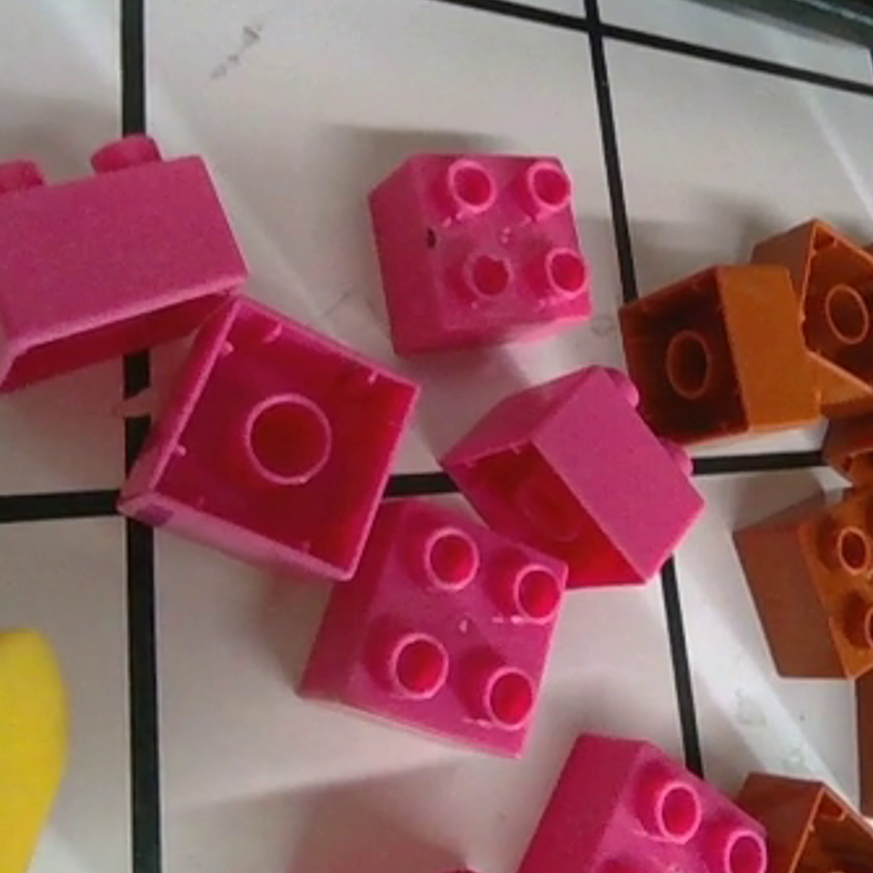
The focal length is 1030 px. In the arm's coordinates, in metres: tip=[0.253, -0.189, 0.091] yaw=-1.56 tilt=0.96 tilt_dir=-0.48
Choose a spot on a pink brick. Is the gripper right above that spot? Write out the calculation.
Pink brick: at (446, 626)
Spot straight below the gripper: (264, 677)
Gap right in the image ≈ 0.021 m
Gap up in the image ≈ 0.008 m
Image right, in the arm's axes = (cos(yaw), sin(yaw)) = (cos(-1.56), sin(-1.56)) = (0.011, -1.000)
Image up, in the arm's axes = (-sin(yaw), cos(yaw)) = (1.000, 0.011)
Move = gap right × image right + gap up × image up = 0.021 × (0.011, -1.000) + 0.008 × (1.000, 0.011) = (0.008, -0.021) m
Goal = tip + move = (0.253, -0.189) + (0.008, -0.021) = (0.261, -0.210) m
Distance to move = √(0.008² + (-0.021)²) = 0.022 m
Lined up (within 0.02 m)? 0.022 ≥ 0.02, so no
